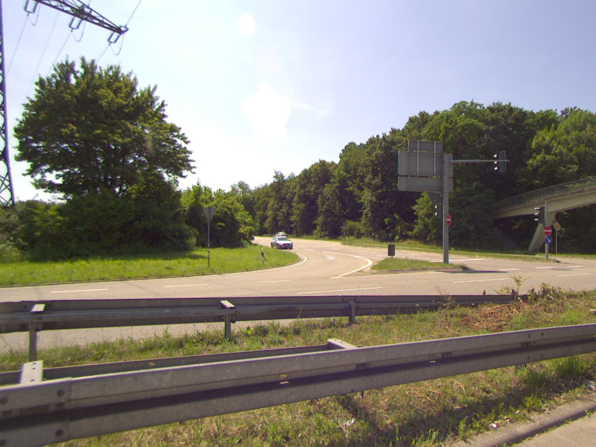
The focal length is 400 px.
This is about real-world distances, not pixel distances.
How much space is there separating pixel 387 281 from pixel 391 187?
5173 centimetres

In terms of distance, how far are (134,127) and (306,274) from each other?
15.5 meters

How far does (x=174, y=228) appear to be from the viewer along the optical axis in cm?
2719

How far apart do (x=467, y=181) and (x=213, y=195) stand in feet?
110

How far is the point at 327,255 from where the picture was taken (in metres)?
31.5

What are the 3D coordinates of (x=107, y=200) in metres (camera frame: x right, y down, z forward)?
(-9.84, -1.17, 21.25)

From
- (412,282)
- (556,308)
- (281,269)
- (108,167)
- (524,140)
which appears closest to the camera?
(556,308)

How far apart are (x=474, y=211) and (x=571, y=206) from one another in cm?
995

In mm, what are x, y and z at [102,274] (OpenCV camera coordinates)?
(-7082, 1789, 14909)

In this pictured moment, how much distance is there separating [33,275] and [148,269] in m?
3.79

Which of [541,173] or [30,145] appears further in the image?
[541,173]

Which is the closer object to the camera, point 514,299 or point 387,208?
point 514,299

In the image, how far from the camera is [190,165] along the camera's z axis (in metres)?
30.5

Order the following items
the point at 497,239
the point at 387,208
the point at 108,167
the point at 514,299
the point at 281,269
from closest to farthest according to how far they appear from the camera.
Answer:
1. the point at 514,299
2. the point at 281,269
3. the point at 108,167
4. the point at 497,239
5. the point at 387,208

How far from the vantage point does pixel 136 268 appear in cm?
1612

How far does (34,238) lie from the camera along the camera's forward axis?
66.0 feet

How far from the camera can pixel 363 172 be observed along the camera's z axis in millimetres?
72857

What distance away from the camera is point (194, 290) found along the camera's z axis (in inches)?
428

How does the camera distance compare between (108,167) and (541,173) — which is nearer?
(108,167)

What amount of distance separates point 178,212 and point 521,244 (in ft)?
131

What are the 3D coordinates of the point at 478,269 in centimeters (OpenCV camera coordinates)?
(821, 199, 1762)

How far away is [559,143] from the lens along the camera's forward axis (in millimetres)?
50602

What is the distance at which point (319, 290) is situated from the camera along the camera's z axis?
10.6 m
